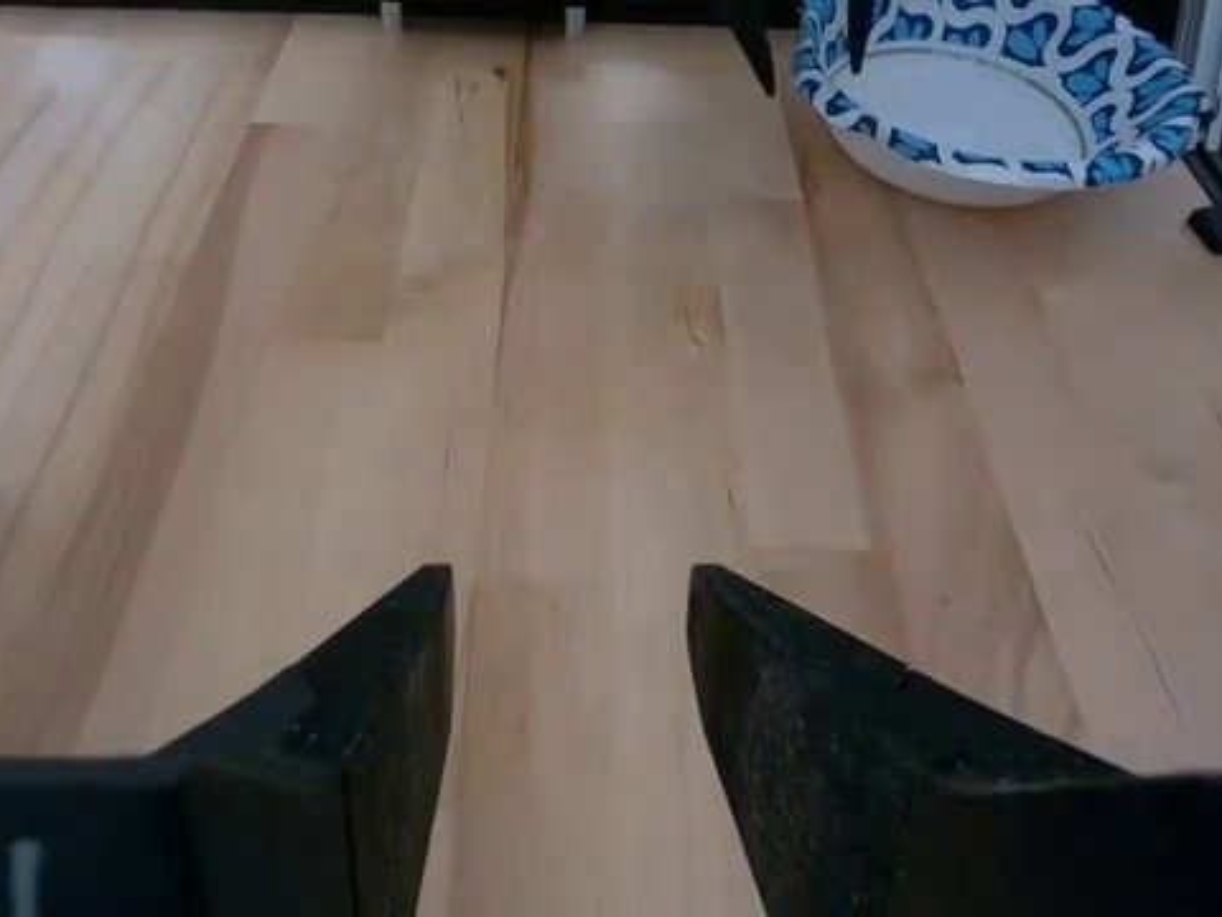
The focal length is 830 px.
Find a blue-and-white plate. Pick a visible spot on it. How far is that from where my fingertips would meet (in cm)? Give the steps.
Where the fingertips would meet: at (586, 611), depth ≈ 11.0 cm
Blue-and-white plate: at (1017, 100), depth ≈ 43.0 cm
Forward = object depth − fingertip depth = 43.0 − 11.0 = 32.0 cm
Right of the fingertips ≈ 25.7 cm
Down from the fingertips ≈ -21.2 cm
Distance = √(forward² + right² + down²) = √(32.0² + 25.7² + (-21.2)²) = 46.2 cm
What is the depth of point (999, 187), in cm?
33.9
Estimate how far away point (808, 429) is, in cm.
31.3
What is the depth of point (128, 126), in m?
0.429
